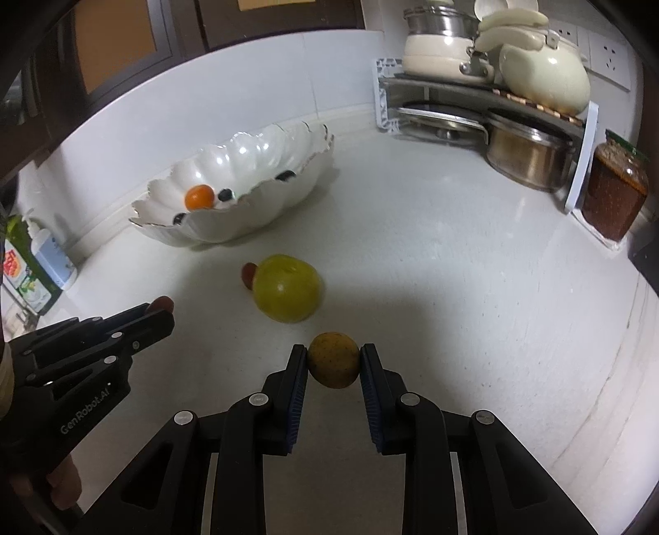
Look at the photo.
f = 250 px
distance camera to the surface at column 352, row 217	10.5 inches
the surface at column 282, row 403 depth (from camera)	3.0 inches
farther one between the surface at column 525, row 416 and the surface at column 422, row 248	The surface at column 422, row 248
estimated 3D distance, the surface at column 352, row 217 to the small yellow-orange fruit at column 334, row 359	7.5 inches
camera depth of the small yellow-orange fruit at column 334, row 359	4.3 inches
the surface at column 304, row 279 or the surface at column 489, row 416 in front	The surface at column 489, row 416
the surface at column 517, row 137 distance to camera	9.4 inches
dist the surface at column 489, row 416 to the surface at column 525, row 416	3.8 inches
